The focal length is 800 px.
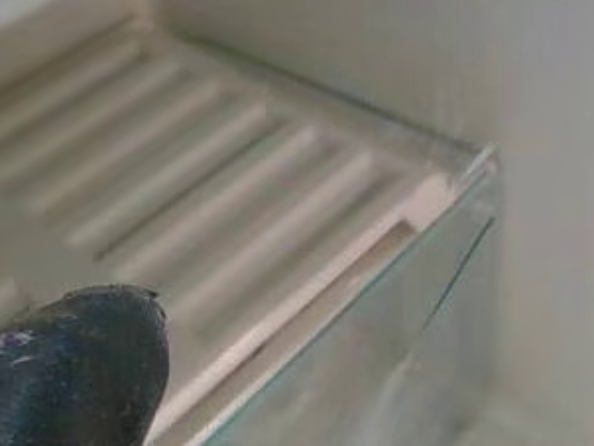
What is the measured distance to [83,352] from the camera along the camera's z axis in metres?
0.080

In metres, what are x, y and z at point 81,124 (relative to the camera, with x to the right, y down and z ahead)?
(-0.114, -0.052, 0.443)

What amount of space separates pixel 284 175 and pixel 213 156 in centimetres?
4.1

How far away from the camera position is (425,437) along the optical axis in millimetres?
517

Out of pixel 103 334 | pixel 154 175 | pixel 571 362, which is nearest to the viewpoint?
pixel 103 334

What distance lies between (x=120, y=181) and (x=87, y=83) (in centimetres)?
9.8

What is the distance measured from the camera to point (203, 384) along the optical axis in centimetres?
30.8

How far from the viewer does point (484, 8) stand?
14.09 inches

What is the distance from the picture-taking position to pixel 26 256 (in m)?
0.373

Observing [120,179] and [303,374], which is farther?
[120,179]

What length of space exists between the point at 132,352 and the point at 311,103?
1.140ft

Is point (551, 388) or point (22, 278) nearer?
point (22, 278)

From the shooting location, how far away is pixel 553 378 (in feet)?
1.611

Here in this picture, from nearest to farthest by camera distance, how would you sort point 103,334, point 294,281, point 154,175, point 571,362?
point 103,334 → point 294,281 → point 154,175 → point 571,362

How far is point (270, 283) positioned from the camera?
34.2cm

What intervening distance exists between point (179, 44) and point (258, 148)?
0.420 ft

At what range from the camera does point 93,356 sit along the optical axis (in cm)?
8.1

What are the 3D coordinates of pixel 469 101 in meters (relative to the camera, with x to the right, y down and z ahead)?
(0.087, -0.061, 0.398)

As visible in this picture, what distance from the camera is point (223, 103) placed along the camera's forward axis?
1.444 ft

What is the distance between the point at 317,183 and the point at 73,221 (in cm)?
11.6

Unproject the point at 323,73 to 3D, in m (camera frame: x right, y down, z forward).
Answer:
(0.017, -0.085, 0.463)

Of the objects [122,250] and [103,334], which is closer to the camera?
[103,334]

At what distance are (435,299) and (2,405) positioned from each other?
14.80 inches
